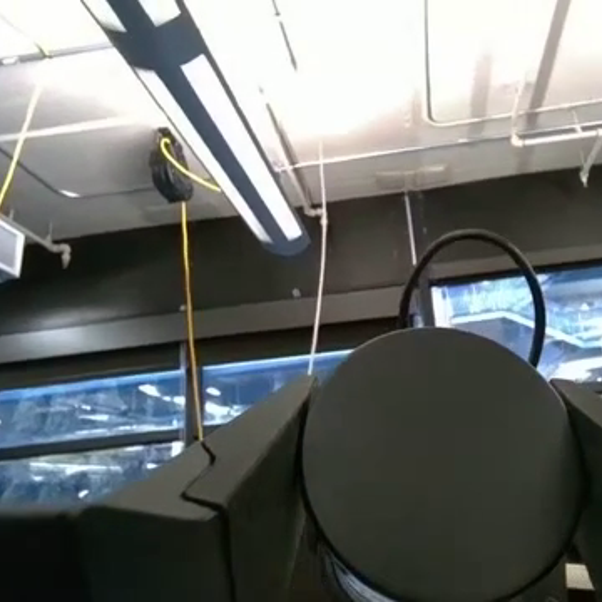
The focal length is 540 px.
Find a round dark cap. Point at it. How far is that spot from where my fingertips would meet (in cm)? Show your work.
Where the fingertips would meet: pixel (429, 401), depth ≈ 11.0 cm
Round dark cap: pixel (438, 454), depth ≈ 9.0 cm
Ahead = object depth - fingertip depth = 9.0 - 11.0 = -2.0 cm
Right of the fingertips ≈ 0.0 cm
Down from the fingertips ≈ 0.5 cm
Total distance = √(ahead² + right² + down²) = √((-2.0)² + 0.0² + 0.5²) = 2.1 cm
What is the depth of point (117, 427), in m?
3.421
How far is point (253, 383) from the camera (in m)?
3.431
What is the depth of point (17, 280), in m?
3.621
